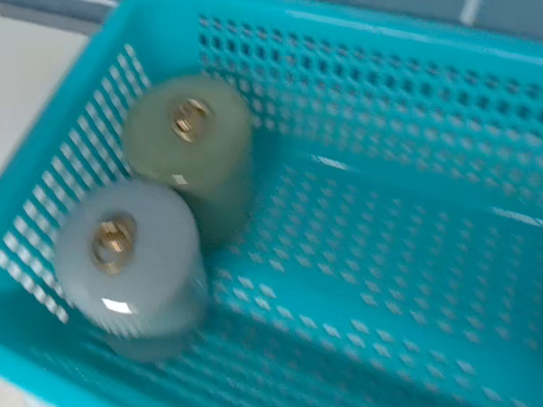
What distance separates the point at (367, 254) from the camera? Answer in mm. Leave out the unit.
393
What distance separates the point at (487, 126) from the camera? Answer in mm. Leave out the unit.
372
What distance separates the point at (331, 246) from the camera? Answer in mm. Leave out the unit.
395
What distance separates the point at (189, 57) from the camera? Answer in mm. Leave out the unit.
398
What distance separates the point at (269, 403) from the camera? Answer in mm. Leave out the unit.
342
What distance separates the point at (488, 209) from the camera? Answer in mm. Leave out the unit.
412
